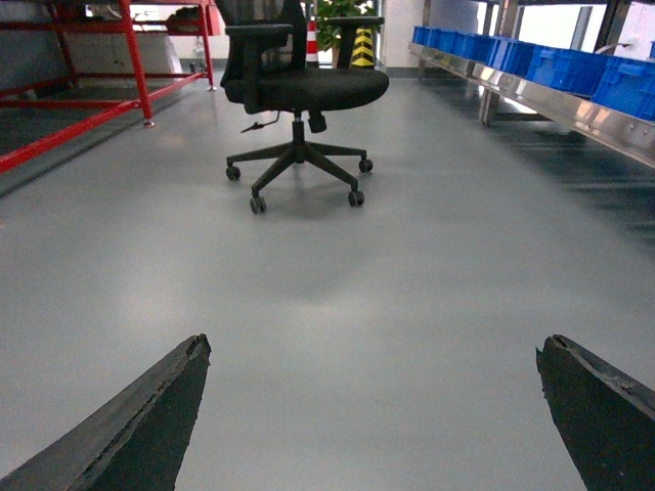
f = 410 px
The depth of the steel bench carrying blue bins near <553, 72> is 163.7 centimetres.
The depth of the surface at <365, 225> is 143.2 centimetres.
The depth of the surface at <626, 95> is 130.6 centimetres.
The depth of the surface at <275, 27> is 122.0 centimetres.
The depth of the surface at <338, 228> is 141.6 centimetres.
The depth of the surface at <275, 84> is 134.8 centimetres.
